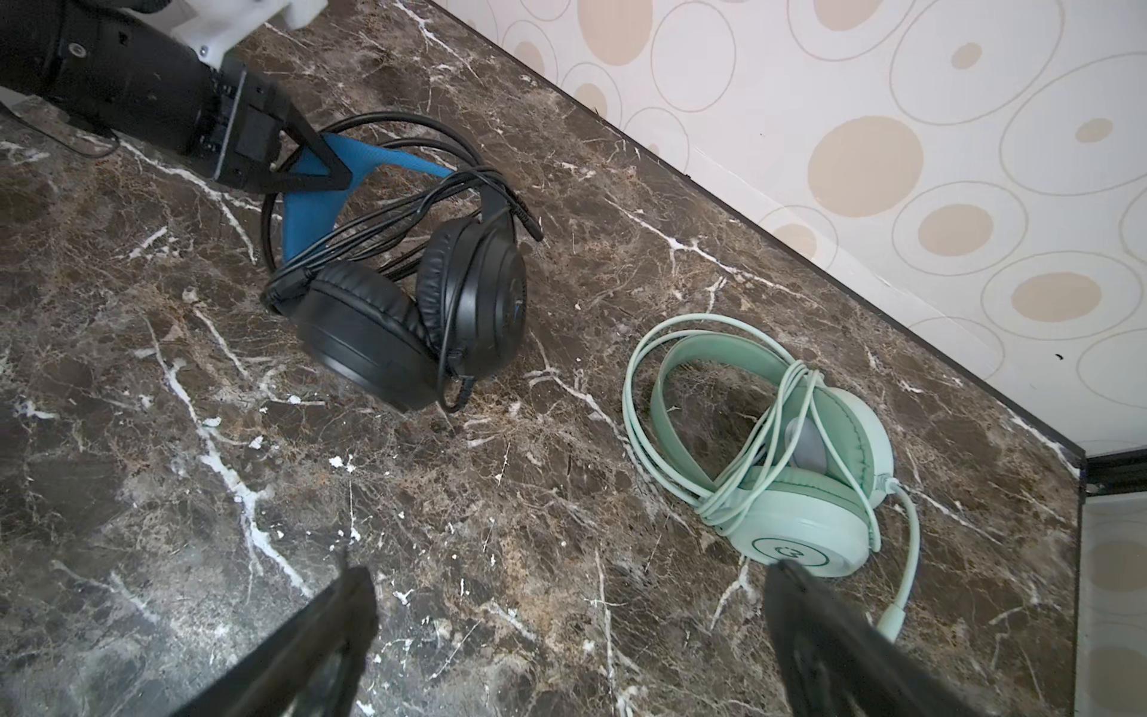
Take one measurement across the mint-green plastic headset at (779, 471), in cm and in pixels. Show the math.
Actual size: about 14.5 cm
Opposite edges: (731, 542), (837, 388)
Size in the image = sqrt((837 - 731)^2 + (542 - 388)^2) = 187 px
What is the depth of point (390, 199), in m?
0.43
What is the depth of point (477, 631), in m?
0.29
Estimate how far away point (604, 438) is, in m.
0.37
